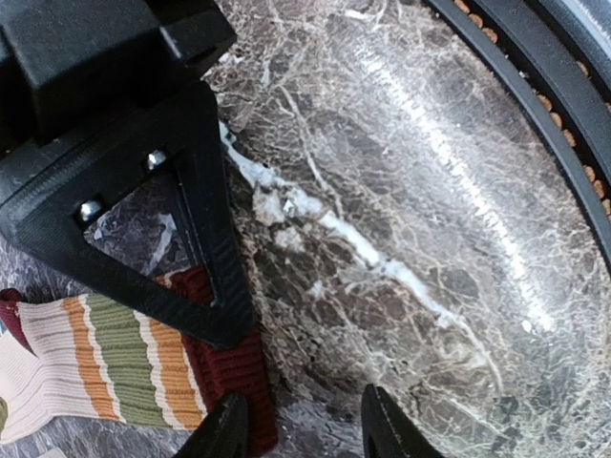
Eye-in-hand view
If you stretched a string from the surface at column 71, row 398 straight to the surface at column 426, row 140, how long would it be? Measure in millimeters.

Approx. 214 mm

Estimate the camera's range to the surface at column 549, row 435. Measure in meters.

Approx. 0.089 m

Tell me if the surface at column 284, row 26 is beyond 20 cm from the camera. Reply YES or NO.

NO

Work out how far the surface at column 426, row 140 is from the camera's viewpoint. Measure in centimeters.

Approx. 10.3 cm

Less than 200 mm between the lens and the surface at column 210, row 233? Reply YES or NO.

YES

